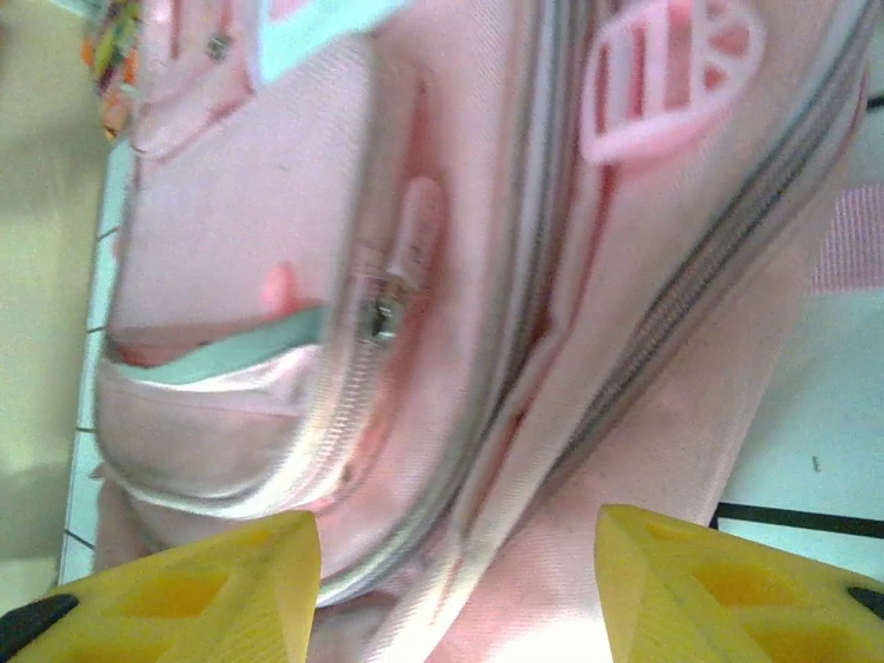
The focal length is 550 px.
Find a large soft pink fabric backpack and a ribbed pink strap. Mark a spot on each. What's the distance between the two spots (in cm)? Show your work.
Large soft pink fabric backpack: pixel (467, 261), depth: about 13.1 cm
Ribbed pink strap: pixel (851, 258), depth: about 12.8 cm
Offset across the image: about 9.1 cm
Depth offset = 13.1 - 12.8 = 0.3 cm
Distance = sqrt(offset across the image^2 + depth offset^2) = sqrt(9.1^2 + 0.3^2) = 9.1 cm
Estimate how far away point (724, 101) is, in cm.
10.8
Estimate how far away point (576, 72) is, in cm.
13.0
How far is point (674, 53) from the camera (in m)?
0.114
